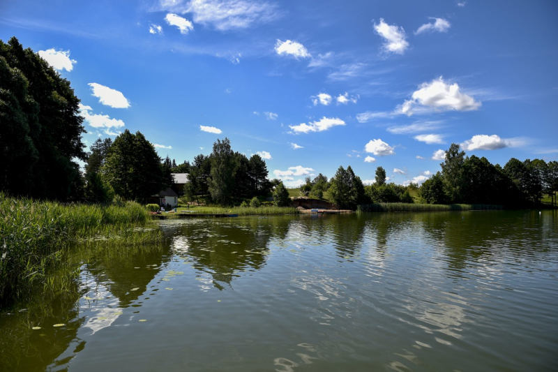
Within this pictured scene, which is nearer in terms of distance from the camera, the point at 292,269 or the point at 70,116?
the point at 292,269

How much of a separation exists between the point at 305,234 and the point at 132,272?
621 inches

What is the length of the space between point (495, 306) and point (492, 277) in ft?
11.8

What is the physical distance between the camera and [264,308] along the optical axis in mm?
7586

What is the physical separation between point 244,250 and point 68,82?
120ft

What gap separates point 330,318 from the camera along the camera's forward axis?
6.96 meters

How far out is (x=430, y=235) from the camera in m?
23.8

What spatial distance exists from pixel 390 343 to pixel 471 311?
3345 mm

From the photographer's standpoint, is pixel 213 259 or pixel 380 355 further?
pixel 213 259

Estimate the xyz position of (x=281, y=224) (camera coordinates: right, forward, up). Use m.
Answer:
(0.30, 35.97, -4.77)

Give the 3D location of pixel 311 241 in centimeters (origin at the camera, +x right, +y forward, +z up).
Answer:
(227, 2027, -391)

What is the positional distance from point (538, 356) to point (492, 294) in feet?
12.8

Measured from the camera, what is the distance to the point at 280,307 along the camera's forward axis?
25.2ft

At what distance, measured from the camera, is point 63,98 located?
33.3 meters

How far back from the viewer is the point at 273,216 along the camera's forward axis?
182 feet

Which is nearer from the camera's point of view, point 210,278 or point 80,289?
point 80,289

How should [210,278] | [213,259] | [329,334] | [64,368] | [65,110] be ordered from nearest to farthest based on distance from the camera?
1. [64,368]
2. [329,334]
3. [210,278]
4. [213,259]
5. [65,110]

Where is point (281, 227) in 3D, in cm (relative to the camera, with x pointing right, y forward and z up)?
(26, 3122, -451)

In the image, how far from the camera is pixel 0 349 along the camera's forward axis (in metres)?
5.21

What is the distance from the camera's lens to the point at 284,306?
7781mm

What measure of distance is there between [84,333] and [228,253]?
31.4 feet

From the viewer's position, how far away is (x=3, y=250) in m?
7.62

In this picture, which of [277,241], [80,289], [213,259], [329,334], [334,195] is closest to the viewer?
[329,334]
